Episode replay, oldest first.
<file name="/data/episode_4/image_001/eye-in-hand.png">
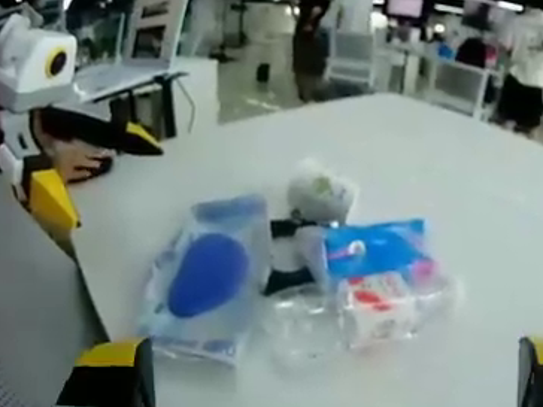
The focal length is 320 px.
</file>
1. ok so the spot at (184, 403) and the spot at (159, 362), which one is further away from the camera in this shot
The spot at (159, 362).
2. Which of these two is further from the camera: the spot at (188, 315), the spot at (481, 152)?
The spot at (481, 152).
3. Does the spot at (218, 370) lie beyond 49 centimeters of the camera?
No.
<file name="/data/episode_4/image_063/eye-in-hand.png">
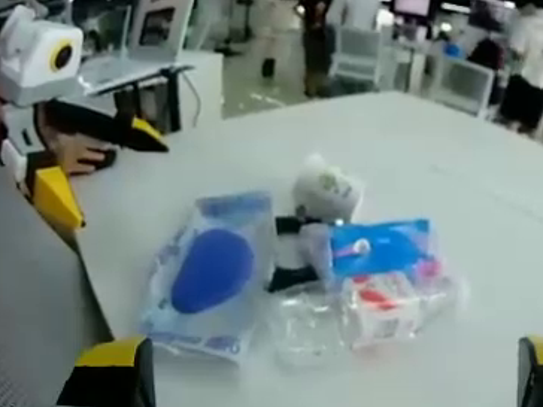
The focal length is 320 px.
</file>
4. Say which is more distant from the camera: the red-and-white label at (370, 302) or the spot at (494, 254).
The spot at (494, 254).
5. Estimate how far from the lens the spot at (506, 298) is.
26.6 centimeters.
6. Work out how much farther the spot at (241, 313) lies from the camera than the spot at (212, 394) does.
4.5 centimeters.
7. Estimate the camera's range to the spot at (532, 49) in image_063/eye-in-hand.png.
167.1 centimeters.
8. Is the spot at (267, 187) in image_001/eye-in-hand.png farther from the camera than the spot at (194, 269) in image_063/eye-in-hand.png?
Yes.
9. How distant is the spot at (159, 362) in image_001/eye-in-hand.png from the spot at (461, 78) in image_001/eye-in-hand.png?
279.4 centimeters.
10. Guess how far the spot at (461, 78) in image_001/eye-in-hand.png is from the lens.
214.4 centimeters.
